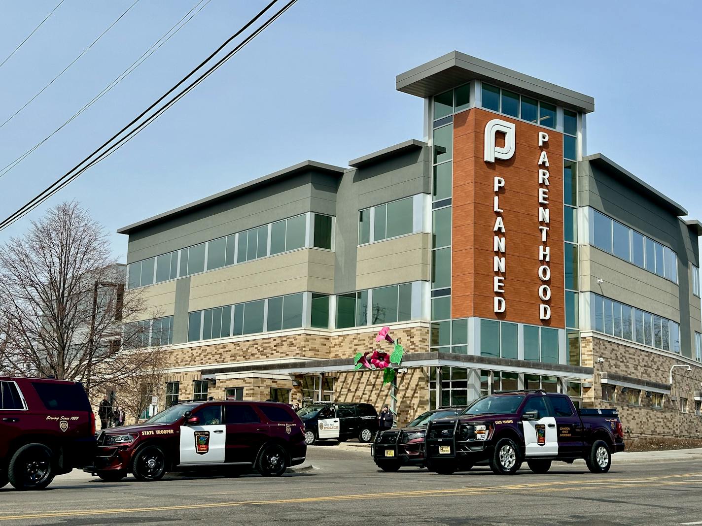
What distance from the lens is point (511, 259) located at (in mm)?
43906

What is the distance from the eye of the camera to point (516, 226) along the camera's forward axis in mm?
44344

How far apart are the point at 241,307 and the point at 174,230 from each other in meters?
10.7

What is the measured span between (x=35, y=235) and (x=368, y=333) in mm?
17846

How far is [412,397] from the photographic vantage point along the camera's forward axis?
41.7 m

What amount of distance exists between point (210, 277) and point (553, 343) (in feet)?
74.3

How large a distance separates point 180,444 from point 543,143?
31.8 metres

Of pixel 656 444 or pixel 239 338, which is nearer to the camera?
pixel 656 444

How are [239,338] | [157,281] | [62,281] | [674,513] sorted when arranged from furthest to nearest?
[157,281] → [239,338] → [62,281] → [674,513]

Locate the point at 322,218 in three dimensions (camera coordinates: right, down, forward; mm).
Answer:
(-1634, -2500, 49312)

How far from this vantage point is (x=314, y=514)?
36.2 ft

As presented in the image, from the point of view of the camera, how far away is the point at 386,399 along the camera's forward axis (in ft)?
141

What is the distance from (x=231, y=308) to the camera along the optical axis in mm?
53844

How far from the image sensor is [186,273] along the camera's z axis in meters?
58.7

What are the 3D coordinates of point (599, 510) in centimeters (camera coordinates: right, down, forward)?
(346, 345, 1211)

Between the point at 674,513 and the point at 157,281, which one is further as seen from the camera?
the point at 157,281

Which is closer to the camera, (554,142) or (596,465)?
(596,465)

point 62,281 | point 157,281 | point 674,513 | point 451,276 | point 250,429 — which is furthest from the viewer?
point 157,281

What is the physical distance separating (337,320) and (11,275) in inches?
732

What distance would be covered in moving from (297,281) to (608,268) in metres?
17.3

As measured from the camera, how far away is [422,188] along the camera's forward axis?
4466 cm

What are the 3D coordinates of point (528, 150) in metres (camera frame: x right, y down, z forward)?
(9.30, -5.87, 45.53)

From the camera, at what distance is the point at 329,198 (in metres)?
49.7
